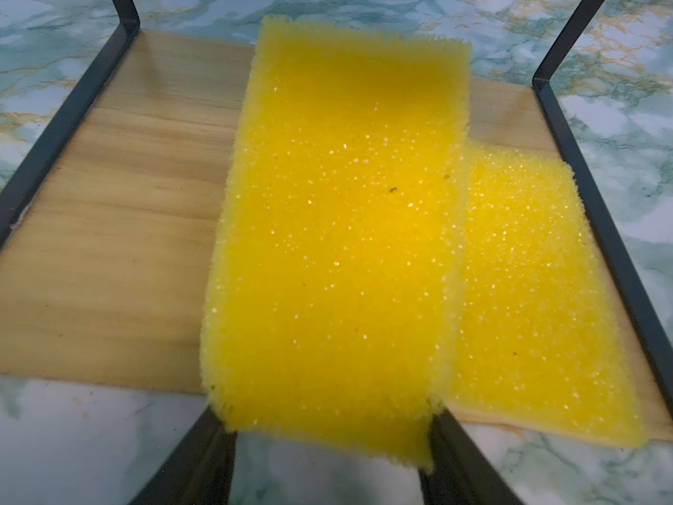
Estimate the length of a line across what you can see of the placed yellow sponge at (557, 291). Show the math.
Actual span ≈ 11.4 cm
Edges: (546, 433), (567, 165)
Span in the image = √((567 − 546)² + (433 − 165)²) = 269 px
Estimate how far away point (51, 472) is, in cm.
10.7
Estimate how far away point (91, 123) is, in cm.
17.0
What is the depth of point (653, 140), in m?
0.23
